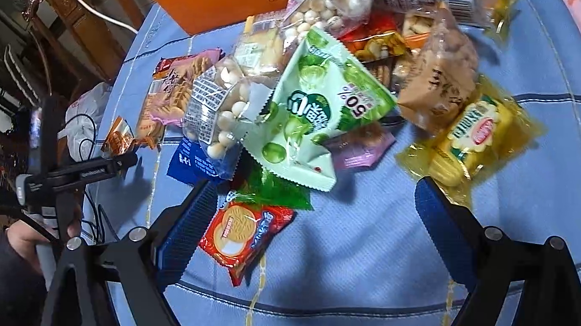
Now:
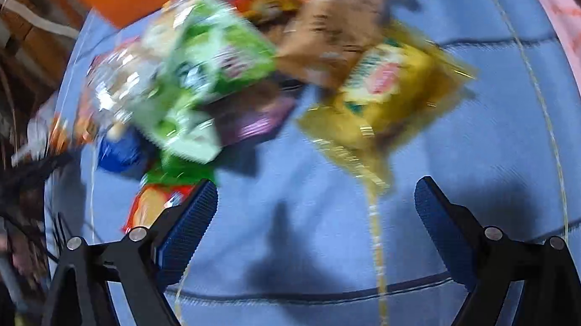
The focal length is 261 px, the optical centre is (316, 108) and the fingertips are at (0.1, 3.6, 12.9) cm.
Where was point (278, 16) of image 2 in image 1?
[385, 58]
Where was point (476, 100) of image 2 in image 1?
[537, 150]
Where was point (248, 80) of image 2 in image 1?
[367, 119]
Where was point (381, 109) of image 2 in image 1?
[476, 157]
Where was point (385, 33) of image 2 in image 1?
[478, 88]
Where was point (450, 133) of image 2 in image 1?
[517, 178]
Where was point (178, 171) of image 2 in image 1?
[275, 192]
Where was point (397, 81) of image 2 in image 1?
[490, 134]
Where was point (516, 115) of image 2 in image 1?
[565, 164]
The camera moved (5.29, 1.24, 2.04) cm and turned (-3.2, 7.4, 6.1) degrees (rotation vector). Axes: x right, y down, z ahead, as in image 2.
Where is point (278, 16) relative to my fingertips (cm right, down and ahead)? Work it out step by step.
Match in image 1: (385, 58)
Lens distortion: too large to triangulate
Depth: about 18.2 cm
Right of the camera: about -2.7 cm
Down from the camera: about -6.8 cm
Offset = (right, down, depth) - fingertips = (-2.7, -6.8, 18.2) - (0.1, 3.6, 12.9) = (-2.8, -10.4, 5.3) cm
Between the fingers? no
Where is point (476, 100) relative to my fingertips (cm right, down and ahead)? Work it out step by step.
Match in image 1: (537, 150)
Lens distortion: too large to triangulate
Depth: about 16.5 cm
Right of the camera: about 11.7 cm
Down from the camera: about -0.5 cm
Offset = (right, down, depth) - fingertips = (11.7, -0.5, 16.5) - (0.1, 3.6, 12.9) = (11.6, -4.1, 3.6) cm
Between the fingers? no
